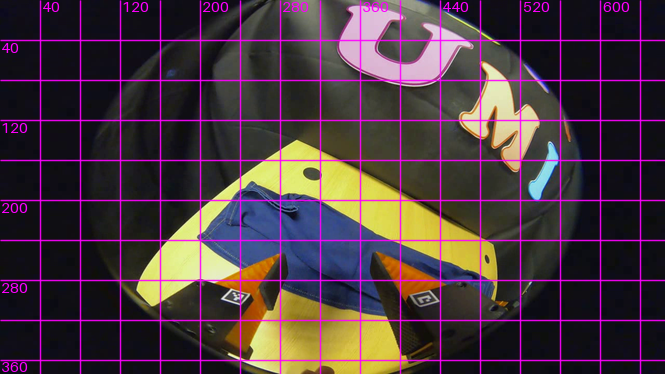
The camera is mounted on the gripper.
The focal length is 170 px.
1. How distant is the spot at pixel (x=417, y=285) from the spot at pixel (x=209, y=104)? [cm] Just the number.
75.0
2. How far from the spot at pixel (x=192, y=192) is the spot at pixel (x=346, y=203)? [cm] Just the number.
67.2
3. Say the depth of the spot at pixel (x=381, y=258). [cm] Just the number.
12.8
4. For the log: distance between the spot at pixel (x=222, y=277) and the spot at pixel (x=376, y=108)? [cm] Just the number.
53.0
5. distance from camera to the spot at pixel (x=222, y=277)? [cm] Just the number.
19.7
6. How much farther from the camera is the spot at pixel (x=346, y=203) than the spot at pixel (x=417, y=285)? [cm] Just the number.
34.7
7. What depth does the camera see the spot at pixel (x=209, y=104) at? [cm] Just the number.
41.2
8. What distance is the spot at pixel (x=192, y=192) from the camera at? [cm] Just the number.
54.7
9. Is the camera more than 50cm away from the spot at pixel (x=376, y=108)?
No.
